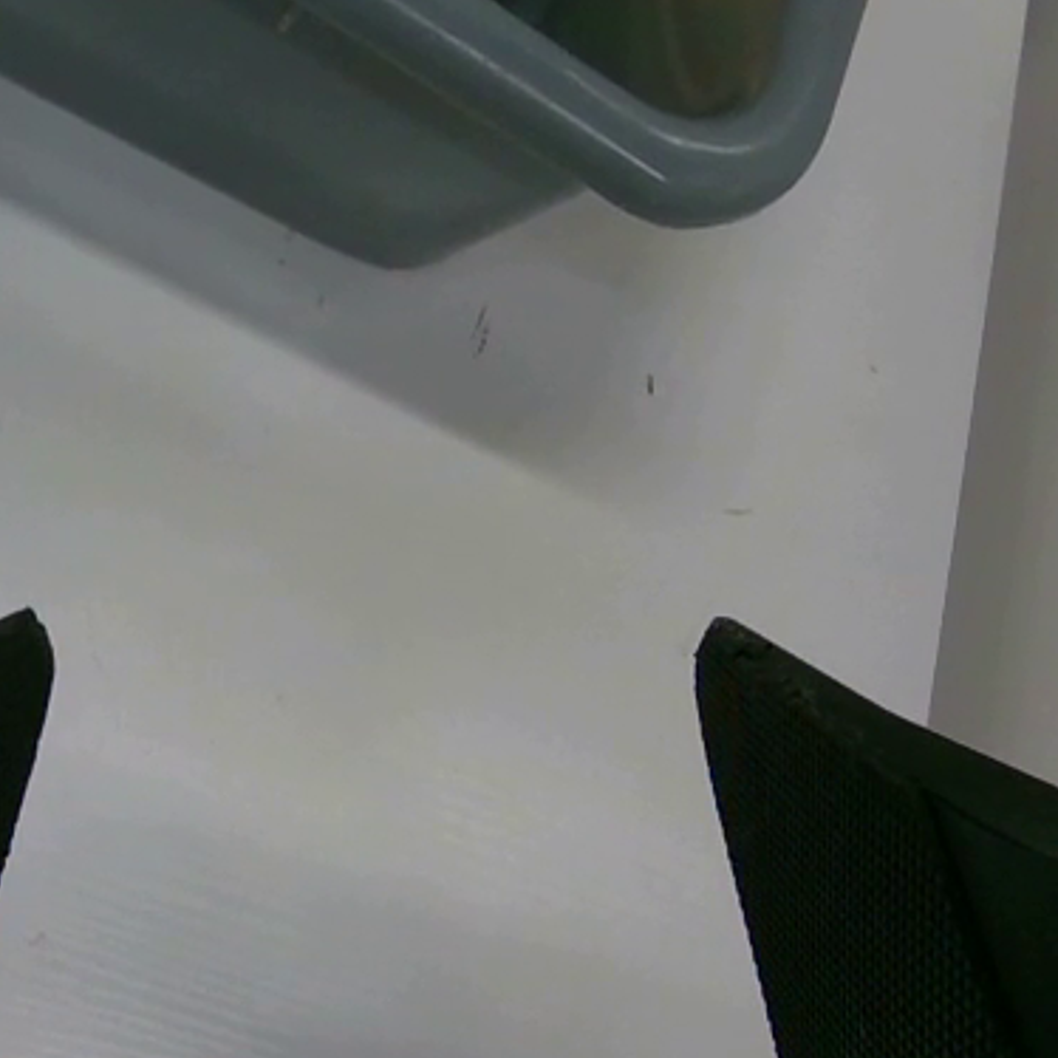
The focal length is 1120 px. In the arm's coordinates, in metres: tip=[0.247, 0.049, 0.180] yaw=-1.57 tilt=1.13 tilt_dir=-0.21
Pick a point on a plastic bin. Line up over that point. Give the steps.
Plastic bin: at (649, 46)
Where the gripper would land: (131, 687)
Error right in the image ≈ 0.121 m
Error up in the image ≈ 0.182 m
Image right, in the arm's axes = (cos(yaw), sin(yaw)) = (cos(-1.57), sin(-1.57)) = (0.001, -1.000)
Image up, in the arm's axes = (-sin(yaw), cos(yaw)) = (1.000, 0.001)
Move = error right × image right + error up × image up = 0.121 × (0.001, -1.000) + 0.182 × (1.000, 0.001) = (0.182, -0.121) m
New position = tip + move = (0.247, 0.049) + (0.182, -0.121) = (0.429, -0.072) m
Distance to move = √(0.182² + (-0.121)²) = 0.219 m
Lined up to begin with (within 0.02 m)? 0.219 ≥ 0.02, so no
